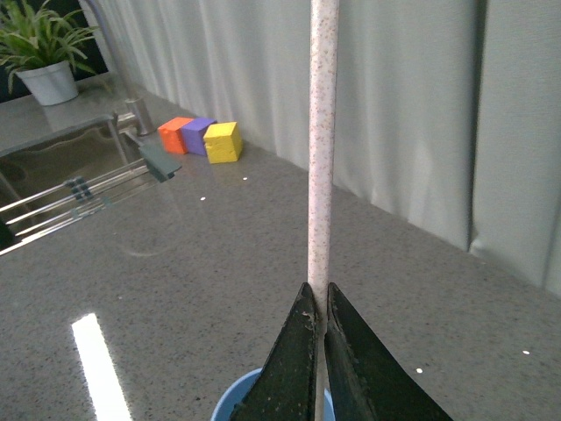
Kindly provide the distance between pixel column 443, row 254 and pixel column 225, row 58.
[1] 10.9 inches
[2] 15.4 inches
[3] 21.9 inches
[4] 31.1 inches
3

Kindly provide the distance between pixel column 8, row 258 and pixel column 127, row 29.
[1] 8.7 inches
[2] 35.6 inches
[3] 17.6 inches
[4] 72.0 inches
2

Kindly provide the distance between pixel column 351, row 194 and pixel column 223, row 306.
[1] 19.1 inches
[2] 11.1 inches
2

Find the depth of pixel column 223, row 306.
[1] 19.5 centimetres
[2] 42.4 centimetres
2

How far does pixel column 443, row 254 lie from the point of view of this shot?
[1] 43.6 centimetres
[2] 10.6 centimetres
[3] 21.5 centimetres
1

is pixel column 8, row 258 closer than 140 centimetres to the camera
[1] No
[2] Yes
2

